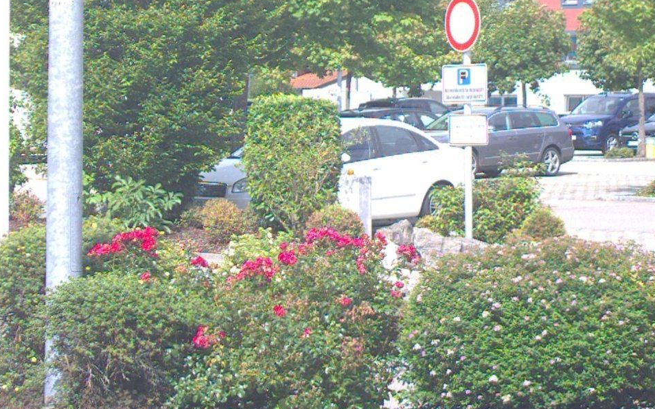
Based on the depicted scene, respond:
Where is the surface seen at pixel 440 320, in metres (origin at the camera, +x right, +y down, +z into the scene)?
(0.51, 0.52, 10.69)

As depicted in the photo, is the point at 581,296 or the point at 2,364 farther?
the point at 2,364

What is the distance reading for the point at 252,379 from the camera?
37.5 ft

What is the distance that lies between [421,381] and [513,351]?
644mm

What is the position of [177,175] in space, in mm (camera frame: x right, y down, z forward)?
(-1714, -334, 26904)

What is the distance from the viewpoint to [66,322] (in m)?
11.6

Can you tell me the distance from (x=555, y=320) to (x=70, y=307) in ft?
8.75

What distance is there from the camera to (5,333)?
12.9 m

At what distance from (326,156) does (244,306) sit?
531 inches

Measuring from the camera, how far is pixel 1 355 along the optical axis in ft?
43.1

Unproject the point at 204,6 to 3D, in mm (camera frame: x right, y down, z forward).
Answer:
(-1372, -2204, 26309)

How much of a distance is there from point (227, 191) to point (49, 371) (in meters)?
15.8

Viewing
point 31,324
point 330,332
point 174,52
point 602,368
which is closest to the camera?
point 602,368

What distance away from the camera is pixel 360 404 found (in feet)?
35.4

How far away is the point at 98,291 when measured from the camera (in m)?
11.7

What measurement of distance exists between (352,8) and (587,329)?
1960 centimetres

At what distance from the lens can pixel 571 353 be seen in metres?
10.2

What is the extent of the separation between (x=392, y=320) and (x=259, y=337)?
49.7 inches

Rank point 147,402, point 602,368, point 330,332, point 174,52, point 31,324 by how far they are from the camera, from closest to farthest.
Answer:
point 602,368, point 330,332, point 147,402, point 31,324, point 174,52

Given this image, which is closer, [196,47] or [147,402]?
[147,402]

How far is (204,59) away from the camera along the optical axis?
26498 mm

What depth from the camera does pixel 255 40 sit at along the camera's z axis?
87.6ft

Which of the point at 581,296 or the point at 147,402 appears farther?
the point at 147,402
